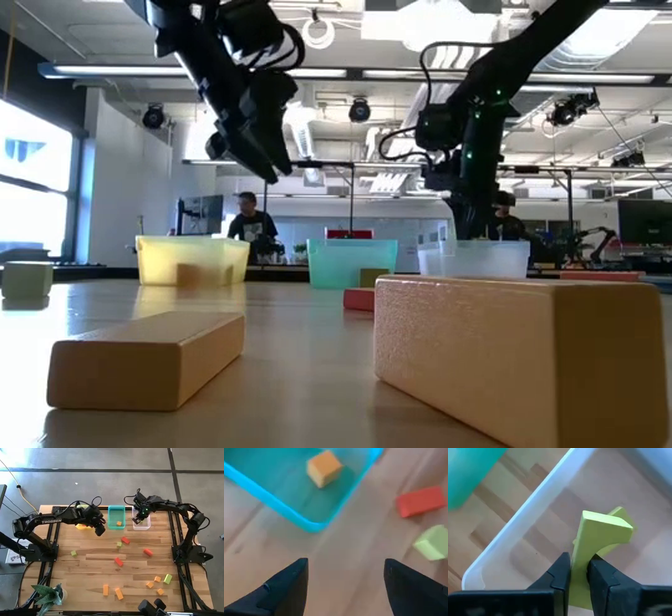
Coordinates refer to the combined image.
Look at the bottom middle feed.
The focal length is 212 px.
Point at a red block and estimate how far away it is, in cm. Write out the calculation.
Position in the image: (421, 501)
Endpoints: (396, 508), (443, 495)
Apparent span = sqrt((443 - 396)^2 + (508 - 495)^2) = 49 px
Actual span: about 6.5 cm
Depth = focal length * actual span / apparent span = 212 * 6.5 / 49 = 28.1 cm
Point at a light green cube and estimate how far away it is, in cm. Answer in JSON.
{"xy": [436, 541], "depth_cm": 24.5}
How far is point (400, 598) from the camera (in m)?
0.088
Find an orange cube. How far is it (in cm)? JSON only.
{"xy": [324, 468], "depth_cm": 25.5}
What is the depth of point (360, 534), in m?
0.267
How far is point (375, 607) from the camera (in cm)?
24.4
